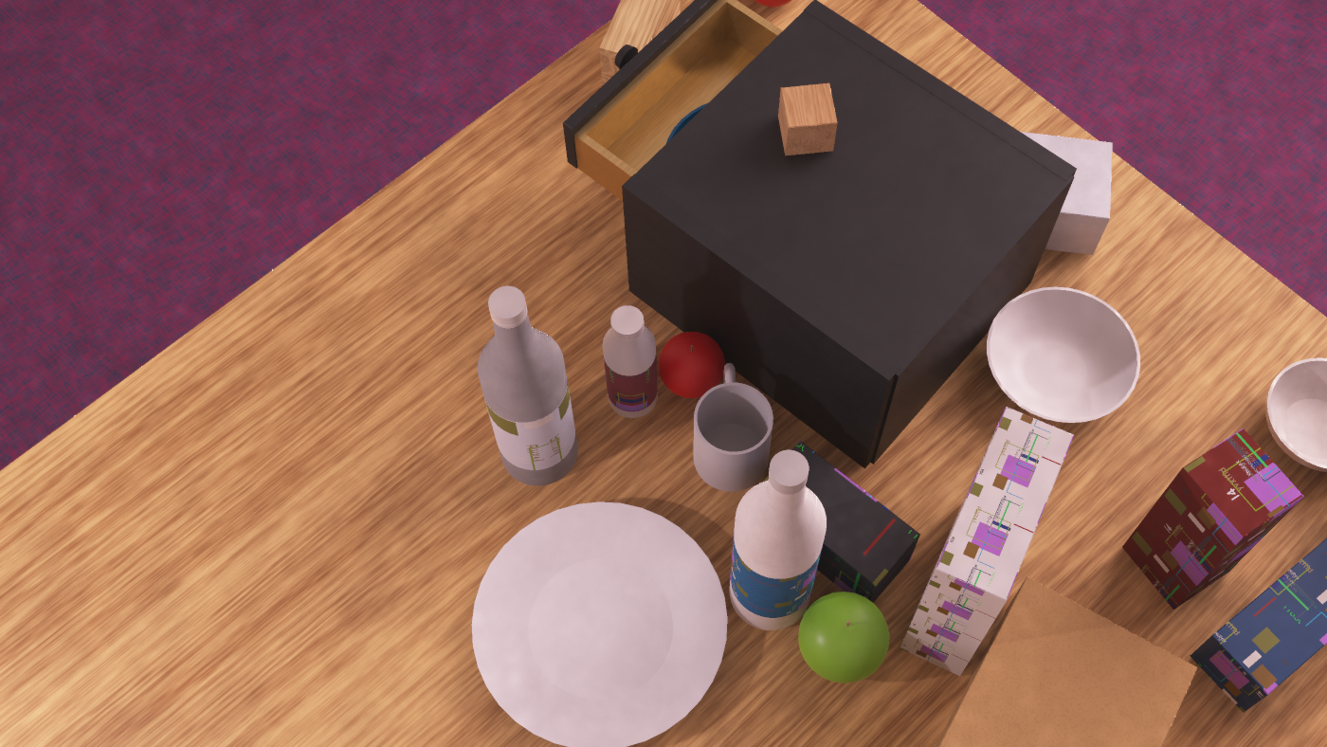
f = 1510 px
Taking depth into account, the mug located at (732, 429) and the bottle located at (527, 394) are 0.9 ft apart.
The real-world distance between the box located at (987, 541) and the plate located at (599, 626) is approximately 1.3 ft.
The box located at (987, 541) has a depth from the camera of 3.9 ft.
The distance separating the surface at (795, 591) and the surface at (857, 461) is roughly 0.7 ft.
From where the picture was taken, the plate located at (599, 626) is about 4.6 ft away.
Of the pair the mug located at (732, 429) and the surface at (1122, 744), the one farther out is the mug located at (732, 429).
